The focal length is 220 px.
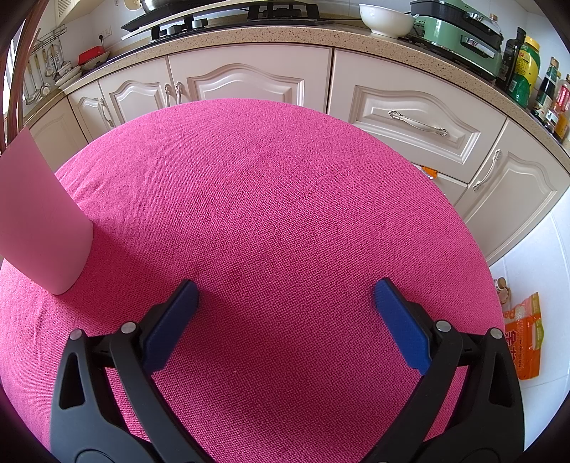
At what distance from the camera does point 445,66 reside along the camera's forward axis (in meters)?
0.243

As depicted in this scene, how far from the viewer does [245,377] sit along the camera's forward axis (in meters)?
0.084

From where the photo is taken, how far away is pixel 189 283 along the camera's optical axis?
100 mm

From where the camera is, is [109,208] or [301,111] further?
[301,111]

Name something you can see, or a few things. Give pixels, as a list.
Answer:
- orange bag (524, 335)
- white bowl (386, 19)
- pale pink container (39, 217)

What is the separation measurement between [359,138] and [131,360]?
226 mm

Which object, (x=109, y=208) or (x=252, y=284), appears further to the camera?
(x=109, y=208)

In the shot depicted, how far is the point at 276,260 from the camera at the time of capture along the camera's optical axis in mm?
121

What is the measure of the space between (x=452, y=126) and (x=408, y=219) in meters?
0.381

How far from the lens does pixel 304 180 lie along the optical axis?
0.158 metres

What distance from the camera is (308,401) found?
0.252ft

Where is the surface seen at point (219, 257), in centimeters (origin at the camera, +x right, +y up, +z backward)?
(-3.9, -2.2, -12.2)

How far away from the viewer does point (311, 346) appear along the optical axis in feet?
0.308

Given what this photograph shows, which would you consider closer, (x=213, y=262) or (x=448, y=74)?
(x=213, y=262)

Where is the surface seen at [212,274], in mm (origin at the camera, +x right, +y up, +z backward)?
(-42, -31, -115)

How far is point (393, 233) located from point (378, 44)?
0.355 m

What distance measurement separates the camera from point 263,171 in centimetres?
16.2

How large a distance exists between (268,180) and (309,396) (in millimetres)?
139
